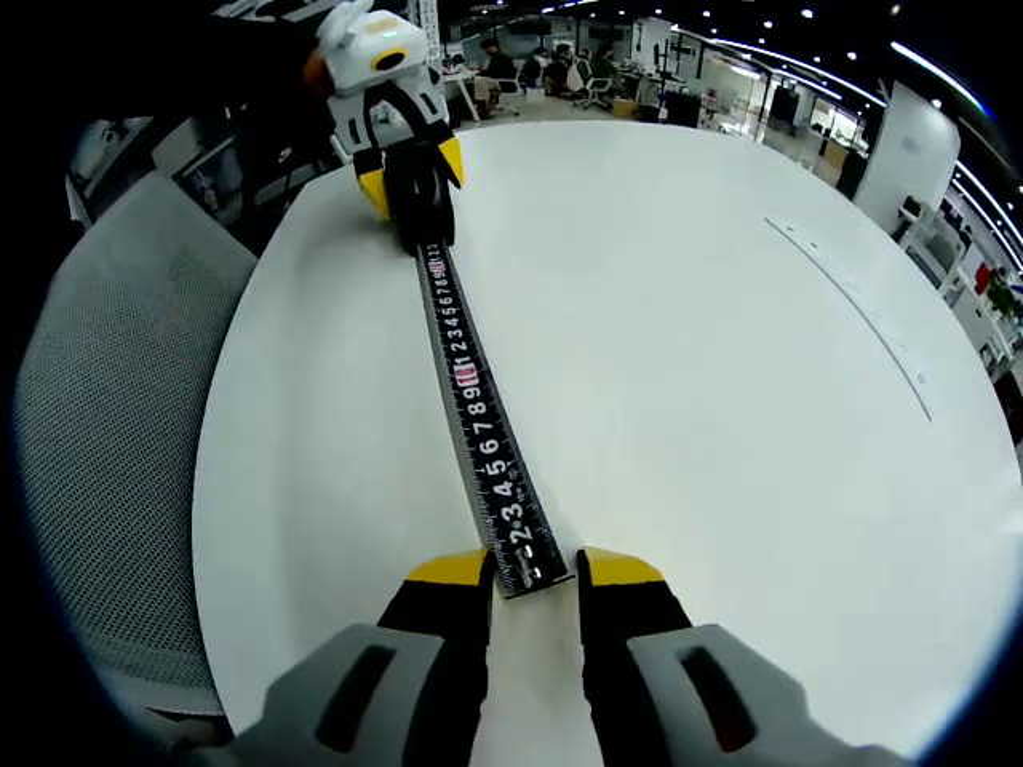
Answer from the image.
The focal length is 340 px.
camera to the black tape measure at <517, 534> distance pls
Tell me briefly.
About 0.121 m from the camera.
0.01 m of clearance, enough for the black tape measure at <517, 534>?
no
